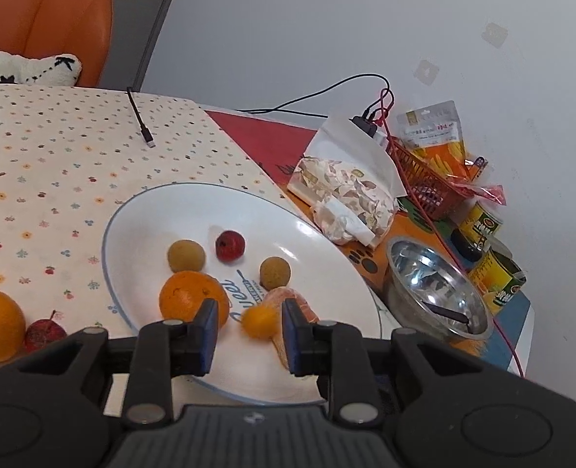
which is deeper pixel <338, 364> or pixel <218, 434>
Pixel <338, 364>.
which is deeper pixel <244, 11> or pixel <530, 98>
Pixel <244, 11>.
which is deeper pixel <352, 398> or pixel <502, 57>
Pixel <502, 57>.
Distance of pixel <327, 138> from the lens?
44.5 cm.
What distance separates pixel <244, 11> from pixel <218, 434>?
139.9 cm.
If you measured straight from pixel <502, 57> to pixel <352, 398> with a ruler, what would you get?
86.3 cm.
